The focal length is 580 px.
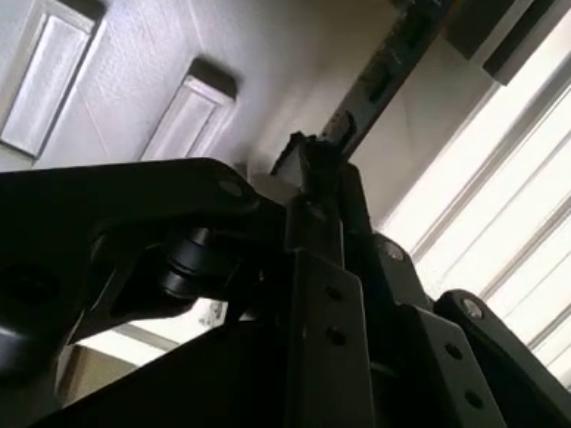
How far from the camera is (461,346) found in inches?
3.64

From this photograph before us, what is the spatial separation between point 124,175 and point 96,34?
10.1 cm

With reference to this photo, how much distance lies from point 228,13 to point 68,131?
0.068 m

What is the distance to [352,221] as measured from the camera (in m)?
0.130

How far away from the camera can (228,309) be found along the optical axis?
110 mm

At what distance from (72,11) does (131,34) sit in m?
0.019

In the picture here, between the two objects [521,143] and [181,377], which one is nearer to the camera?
[181,377]

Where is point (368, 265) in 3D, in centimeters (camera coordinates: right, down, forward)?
(1.7, 1.0, 11.7)

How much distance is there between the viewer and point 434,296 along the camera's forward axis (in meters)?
0.252

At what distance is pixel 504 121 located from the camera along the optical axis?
0.687ft

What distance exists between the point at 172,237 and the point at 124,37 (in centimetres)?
10.3

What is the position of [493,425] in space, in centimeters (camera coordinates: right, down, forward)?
(2.8, 2.8, 7.7)

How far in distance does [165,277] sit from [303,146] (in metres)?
0.064

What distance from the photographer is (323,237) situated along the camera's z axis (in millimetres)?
110

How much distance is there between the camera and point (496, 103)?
206 mm

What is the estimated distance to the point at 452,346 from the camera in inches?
3.60

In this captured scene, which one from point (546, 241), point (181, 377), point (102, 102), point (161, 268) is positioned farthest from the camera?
point (546, 241)

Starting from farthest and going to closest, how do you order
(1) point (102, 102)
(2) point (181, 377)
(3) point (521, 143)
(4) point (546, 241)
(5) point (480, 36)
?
(4) point (546, 241), (3) point (521, 143), (1) point (102, 102), (5) point (480, 36), (2) point (181, 377)

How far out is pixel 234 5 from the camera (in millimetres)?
177

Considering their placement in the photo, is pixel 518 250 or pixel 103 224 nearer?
pixel 103 224

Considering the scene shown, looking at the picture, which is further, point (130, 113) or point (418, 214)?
point (418, 214)

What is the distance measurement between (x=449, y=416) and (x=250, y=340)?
3.0 centimetres

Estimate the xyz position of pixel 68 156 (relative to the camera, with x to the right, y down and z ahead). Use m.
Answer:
(-0.075, -0.020, 0.201)
